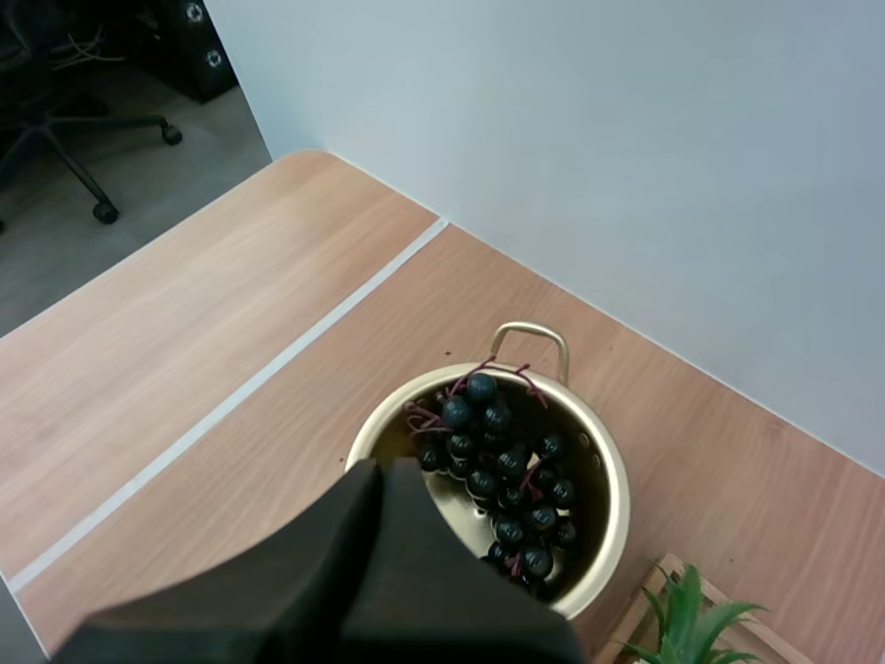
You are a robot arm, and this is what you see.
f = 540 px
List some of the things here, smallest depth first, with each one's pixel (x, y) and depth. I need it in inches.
1. green plant: [689, 631]; 10.8 in
2. wooden tray: [638, 624]; 12.0 in

